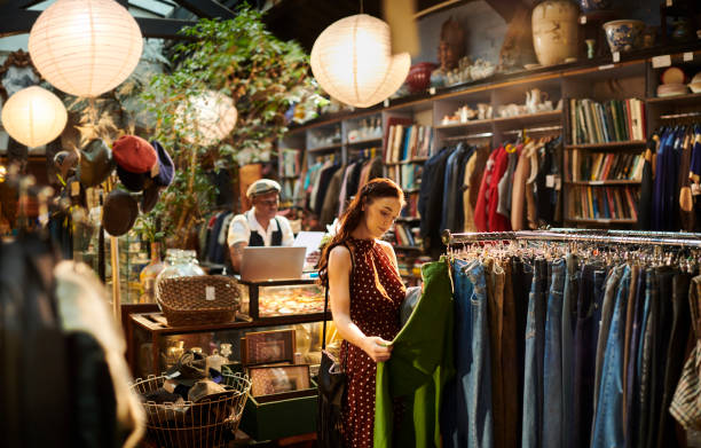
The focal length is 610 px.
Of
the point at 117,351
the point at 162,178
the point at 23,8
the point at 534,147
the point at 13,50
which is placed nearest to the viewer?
the point at 117,351

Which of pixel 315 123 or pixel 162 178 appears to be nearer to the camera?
pixel 162 178

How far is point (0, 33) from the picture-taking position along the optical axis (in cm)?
728

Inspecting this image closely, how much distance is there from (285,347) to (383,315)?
99 cm

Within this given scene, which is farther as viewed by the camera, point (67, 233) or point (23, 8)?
point (23, 8)

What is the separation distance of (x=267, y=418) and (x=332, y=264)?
993mm

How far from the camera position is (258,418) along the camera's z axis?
280 centimetres

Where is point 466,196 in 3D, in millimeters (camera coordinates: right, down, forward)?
(1050, -248, 5492)

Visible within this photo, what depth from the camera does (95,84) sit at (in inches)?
126

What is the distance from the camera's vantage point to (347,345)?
7.63ft

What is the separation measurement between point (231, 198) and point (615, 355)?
7716mm

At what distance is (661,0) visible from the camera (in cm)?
484

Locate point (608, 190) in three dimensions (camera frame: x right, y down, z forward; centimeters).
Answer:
(202, -26, 475)

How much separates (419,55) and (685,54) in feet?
12.2

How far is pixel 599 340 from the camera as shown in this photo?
177 cm

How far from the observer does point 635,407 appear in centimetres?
167

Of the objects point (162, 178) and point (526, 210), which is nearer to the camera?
point (162, 178)

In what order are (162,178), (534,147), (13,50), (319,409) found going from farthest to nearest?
1. (13,50)
2. (534,147)
3. (162,178)
4. (319,409)

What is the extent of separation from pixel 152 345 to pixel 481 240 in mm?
1582

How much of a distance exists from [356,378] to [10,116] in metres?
5.13

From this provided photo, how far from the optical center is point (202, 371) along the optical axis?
8.86 feet

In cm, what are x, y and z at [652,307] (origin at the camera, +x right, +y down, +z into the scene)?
(82, 23, 165)

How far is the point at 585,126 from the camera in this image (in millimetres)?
4789
